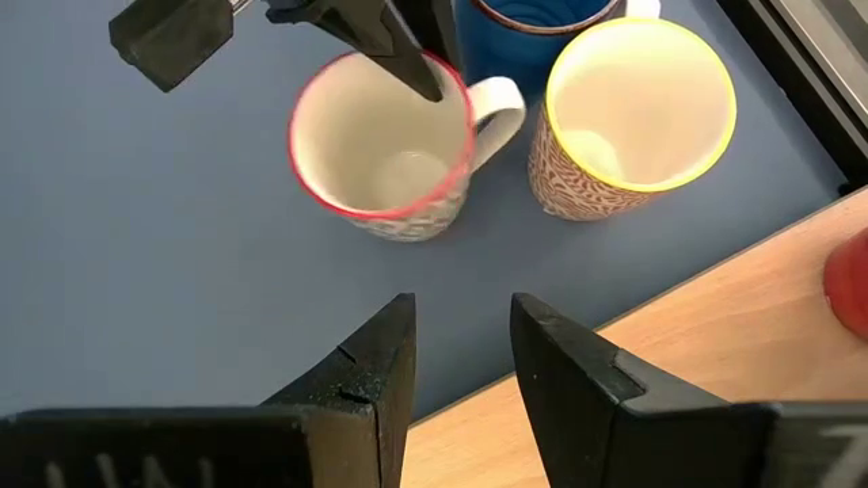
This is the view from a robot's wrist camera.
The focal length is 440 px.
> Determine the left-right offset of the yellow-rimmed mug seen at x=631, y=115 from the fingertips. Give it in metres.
Right 0.105 m
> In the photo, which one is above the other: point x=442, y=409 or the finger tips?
The finger tips
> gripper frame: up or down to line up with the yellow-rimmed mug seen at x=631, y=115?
Up
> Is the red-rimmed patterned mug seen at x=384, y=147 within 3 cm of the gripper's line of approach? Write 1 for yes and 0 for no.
0
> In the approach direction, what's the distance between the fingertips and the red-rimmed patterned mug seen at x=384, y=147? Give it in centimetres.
18.0 cm
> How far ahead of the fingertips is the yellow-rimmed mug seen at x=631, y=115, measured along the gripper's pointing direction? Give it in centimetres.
17.3 cm
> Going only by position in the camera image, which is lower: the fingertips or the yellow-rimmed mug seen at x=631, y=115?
The fingertips
